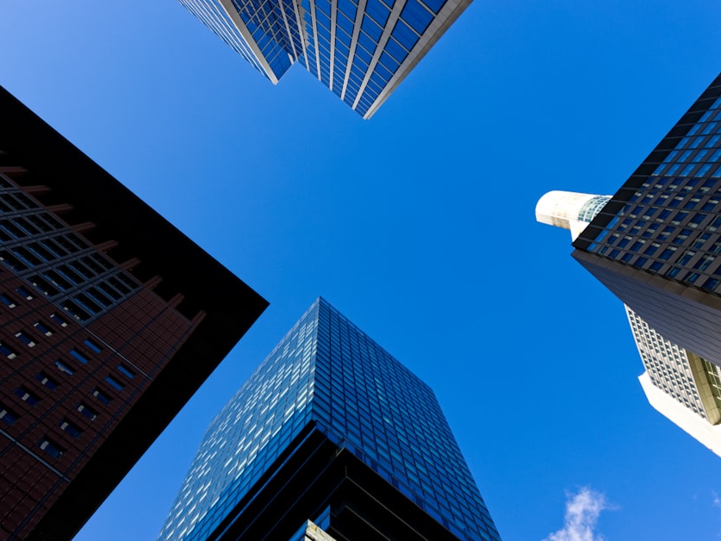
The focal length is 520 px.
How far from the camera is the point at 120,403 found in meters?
36.2

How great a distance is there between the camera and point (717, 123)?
51.4 m

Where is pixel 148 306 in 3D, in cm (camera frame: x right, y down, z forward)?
(-1970, 333, 4947)

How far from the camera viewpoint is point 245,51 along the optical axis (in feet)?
262

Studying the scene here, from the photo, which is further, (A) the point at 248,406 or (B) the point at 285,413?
(A) the point at 248,406

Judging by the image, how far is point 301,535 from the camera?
28.2 m

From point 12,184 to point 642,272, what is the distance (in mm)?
58645

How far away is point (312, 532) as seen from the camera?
90.0ft

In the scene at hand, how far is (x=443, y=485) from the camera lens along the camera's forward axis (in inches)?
1873

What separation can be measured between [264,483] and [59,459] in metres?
14.5

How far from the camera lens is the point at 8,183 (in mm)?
50344

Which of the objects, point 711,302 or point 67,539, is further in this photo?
point 67,539

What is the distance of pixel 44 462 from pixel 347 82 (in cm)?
5102

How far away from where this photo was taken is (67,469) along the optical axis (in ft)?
97.4

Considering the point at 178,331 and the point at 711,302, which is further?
the point at 178,331

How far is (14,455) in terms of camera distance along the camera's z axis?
27.6 m

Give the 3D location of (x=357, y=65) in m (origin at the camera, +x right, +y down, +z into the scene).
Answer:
(-0.31, -21.33, 53.85)

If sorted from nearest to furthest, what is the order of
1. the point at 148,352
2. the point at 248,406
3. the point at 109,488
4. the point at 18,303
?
the point at 18,303 < the point at 148,352 < the point at 109,488 < the point at 248,406

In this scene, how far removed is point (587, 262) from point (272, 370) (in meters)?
44.5

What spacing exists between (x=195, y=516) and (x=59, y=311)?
24210 mm

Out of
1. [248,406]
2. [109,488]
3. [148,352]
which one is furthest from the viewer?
[248,406]

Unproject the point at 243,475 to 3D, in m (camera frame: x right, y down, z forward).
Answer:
(-9.90, 17.38, 44.80)

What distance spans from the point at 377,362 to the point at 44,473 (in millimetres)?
54652
